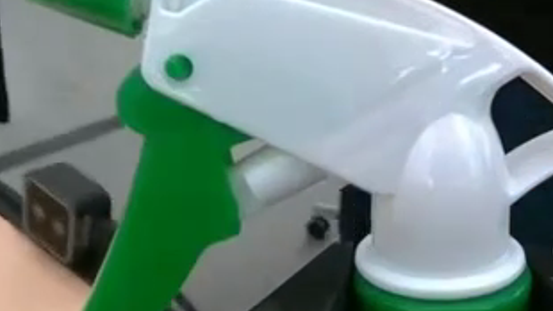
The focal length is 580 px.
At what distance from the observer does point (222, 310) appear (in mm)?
1437

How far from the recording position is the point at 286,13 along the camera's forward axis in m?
0.080

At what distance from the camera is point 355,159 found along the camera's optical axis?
0.083 m

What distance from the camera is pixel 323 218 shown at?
1.673 meters

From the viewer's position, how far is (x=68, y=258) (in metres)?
0.373

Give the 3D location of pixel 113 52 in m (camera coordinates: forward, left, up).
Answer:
(2.495, 0.635, 0.409)

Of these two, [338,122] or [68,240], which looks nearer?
[338,122]

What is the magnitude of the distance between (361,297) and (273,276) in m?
1.485

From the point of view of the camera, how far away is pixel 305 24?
8.1 cm

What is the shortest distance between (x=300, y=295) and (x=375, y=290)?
0.011 metres

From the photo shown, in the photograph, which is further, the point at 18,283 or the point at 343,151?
the point at 18,283

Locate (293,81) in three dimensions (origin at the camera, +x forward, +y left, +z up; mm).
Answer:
(82, -3, 10)

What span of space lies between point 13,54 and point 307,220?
1336 millimetres

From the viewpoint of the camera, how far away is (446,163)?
0.079m

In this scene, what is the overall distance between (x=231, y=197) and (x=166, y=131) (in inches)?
0.54

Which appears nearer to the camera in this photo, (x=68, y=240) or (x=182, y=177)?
(x=182, y=177)

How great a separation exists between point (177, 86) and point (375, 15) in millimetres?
29

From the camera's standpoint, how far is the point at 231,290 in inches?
58.62

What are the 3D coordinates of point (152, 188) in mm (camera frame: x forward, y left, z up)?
(95, 19, -5)

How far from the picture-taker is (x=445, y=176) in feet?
0.259
